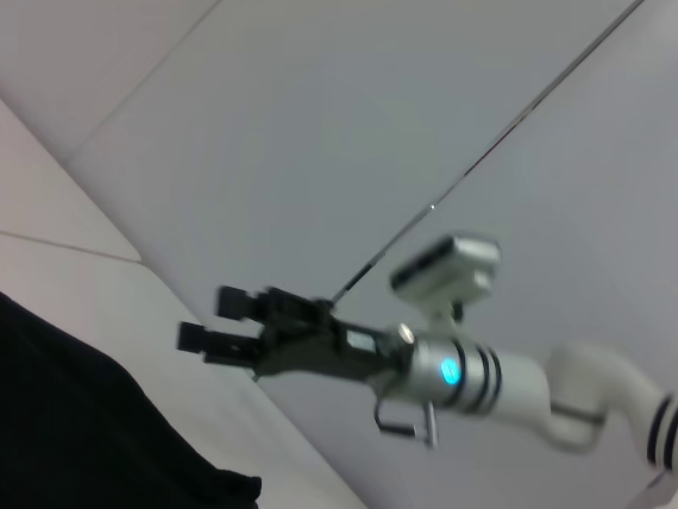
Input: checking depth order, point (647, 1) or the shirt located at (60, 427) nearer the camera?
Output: the shirt located at (60, 427)
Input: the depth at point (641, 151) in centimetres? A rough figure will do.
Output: 81 centimeters
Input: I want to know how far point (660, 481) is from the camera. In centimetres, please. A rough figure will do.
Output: 78 centimeters
